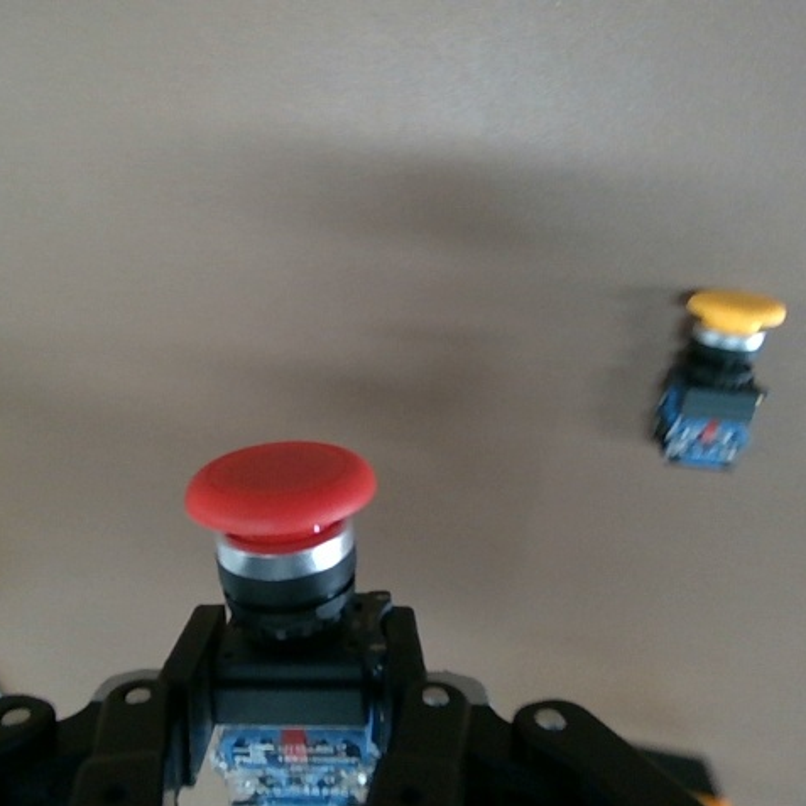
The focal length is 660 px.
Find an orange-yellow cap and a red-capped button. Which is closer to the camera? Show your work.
Orange-yellow cap: at (727, 311), depth ≈ 28.2 cm
Red-capped button: at (276, 494), depth ≈ 12.8 cm
Depths: 12.8 < 28.2
Closer to the camera: red-capped button
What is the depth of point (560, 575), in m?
0.377
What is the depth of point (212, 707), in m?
0.138
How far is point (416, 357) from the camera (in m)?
0.340
